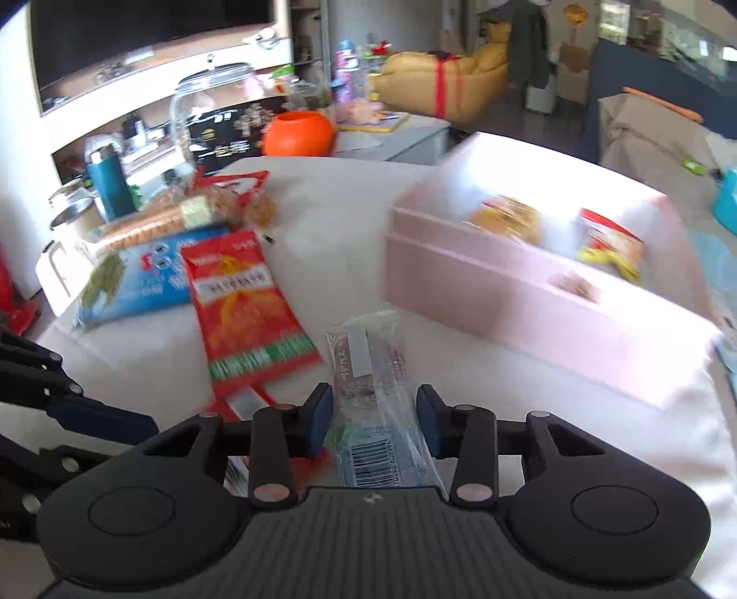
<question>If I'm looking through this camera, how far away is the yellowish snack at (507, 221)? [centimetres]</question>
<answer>Roughly 22.6 centimetres</answer>
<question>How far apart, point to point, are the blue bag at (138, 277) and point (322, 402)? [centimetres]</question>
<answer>Roughly 21.4 centimetres</answer>
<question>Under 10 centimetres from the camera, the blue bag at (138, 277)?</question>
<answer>Nope</answer>
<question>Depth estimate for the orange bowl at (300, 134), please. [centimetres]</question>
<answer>Roughly 57.9 centimetres</answer>
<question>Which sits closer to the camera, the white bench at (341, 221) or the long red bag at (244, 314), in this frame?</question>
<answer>The long red bag</answer>
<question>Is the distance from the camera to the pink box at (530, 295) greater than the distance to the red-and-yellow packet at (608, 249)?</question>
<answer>Nope</answer>
